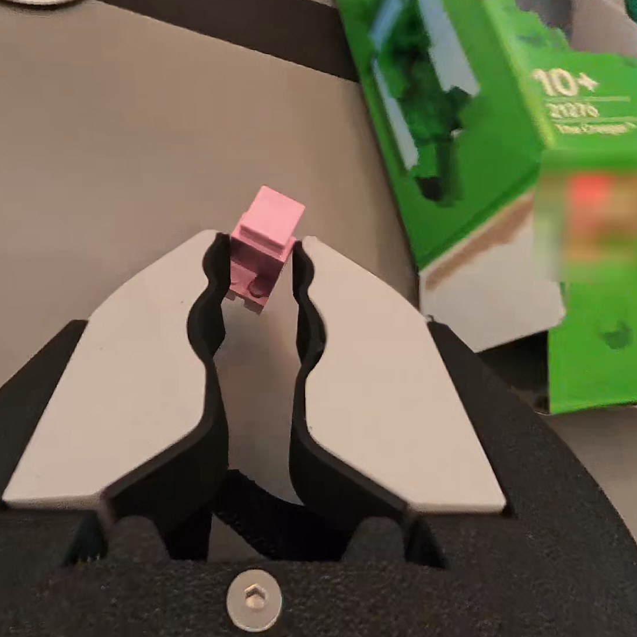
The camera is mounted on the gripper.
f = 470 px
The spot at 132,389 and the spot at 280,285: which of them is farther from the lens?
[A] the spot at 132,389
[B] the spot at 280,285
[B]
How far back from the lens is the green set box at 487,91?
[A] 150 millimeters
[B] 243 millimeters
[A]
The small pink brick assembly at 266,237 and the spot at 212,222: which one is nearer to the camera?
[A] the small pink brick assembly at 266,237
[B] the spot at 212,222
[A]
Estimate the distance from the camera to the spot at 148,237.
[A] 338 millimeters
[B] 45 millimeters
[C] 89 millimeters
[D] 173 millimeters
[D]
how far is the green set box at 487,91 from the small pink brick assembly at 266,237 in real life
[A] 90 millimeters
[B] 153 millimeters
[C] 53 millimeters
[A]
If I drew a straight line from the spot at 132,389 to the spot at 440,352, how long would it be?
[A] 19 millimeters
[B] 55 millimeters
[C] 11 millimeters
[D] 32 millimeters
[B]
What is the distance between the camera and the spot at 332,138?
[A] 213 millimeters
[B] 428 millimeters
[C] 106 millimeters
[A]
Which is nearer in depth, the spot at 314,135 or the spot at 440,352?
[A] the spot at 440,352
[B] the spot at 314,135
[A]
